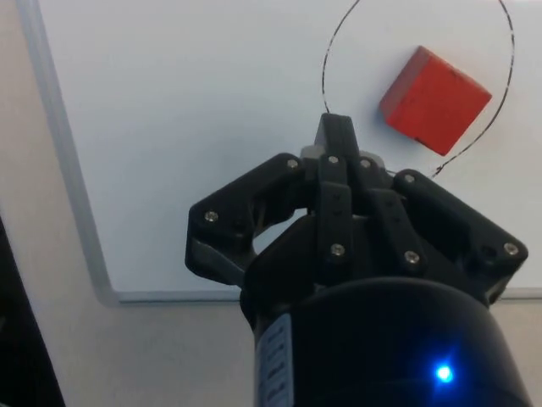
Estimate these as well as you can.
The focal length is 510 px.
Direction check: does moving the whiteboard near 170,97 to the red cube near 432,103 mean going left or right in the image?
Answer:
right
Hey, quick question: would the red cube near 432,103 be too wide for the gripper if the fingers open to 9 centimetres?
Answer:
No
